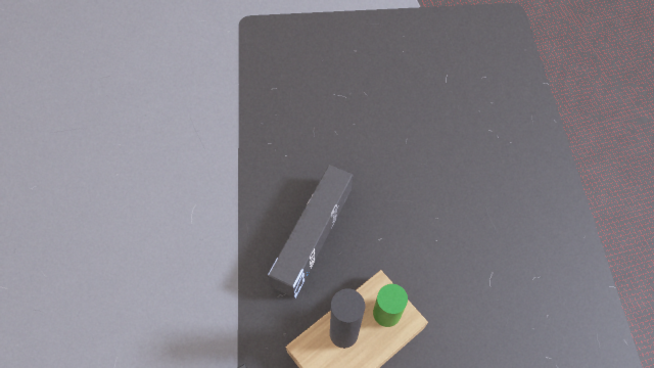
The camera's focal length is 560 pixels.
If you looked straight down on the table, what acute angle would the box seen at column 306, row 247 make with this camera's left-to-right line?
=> 64°
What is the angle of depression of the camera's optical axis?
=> 62°
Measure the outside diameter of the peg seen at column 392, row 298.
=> 19 mm
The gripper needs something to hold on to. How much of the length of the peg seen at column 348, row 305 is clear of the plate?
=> 65 mm
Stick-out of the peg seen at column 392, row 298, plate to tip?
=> 32 mm
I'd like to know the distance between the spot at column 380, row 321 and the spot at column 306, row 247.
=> 70 mm
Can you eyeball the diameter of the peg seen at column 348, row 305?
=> 19 mm
